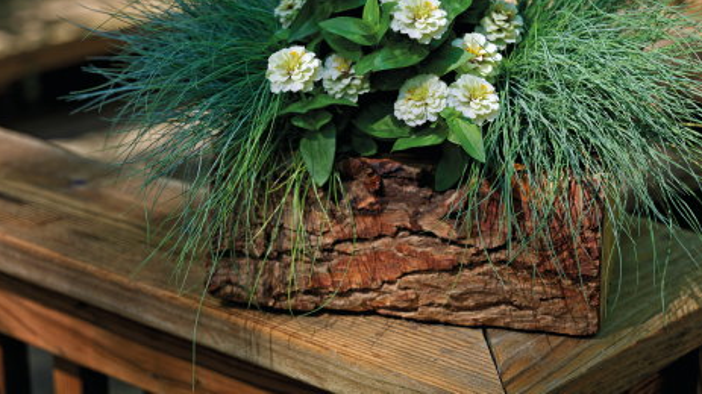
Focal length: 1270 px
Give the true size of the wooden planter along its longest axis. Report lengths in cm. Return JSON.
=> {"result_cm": 37.4}
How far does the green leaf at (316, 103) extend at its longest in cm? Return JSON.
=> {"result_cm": 7.1}
